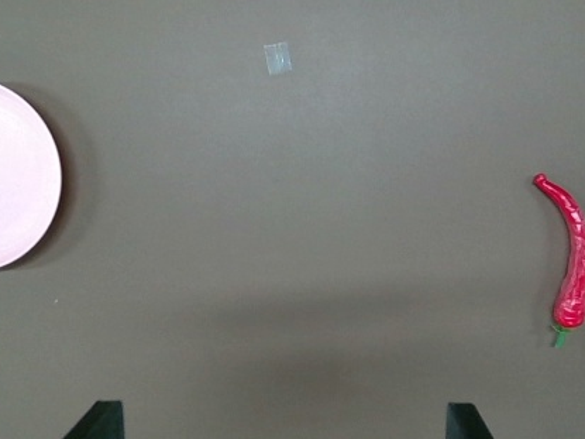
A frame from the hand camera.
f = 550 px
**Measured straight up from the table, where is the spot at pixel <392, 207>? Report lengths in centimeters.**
~0.0cm

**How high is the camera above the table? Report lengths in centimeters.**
~56.7cm

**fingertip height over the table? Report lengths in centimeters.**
~40.8cm

